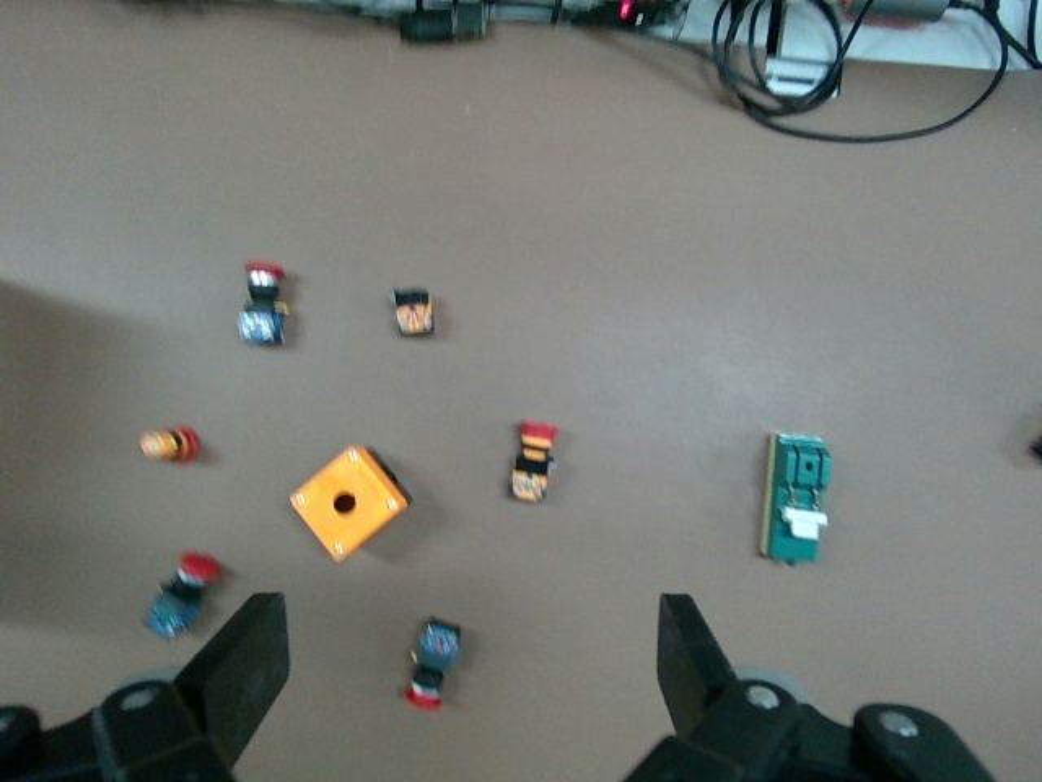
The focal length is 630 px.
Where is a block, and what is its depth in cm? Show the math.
Location: (352, 496)
Edges: (323, 467), (375, 530)
Size in the image = sqrt((375 - 323)^2 + (530 - 467)^2) = 82 px
Actual size ≈ 7.6 cm
Depth = focal length * actual size / size in the image = 630 * 7.6 / 82 = 58.4 cm
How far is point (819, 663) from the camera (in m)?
0.617
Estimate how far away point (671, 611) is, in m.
0.140
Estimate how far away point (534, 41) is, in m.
0.672
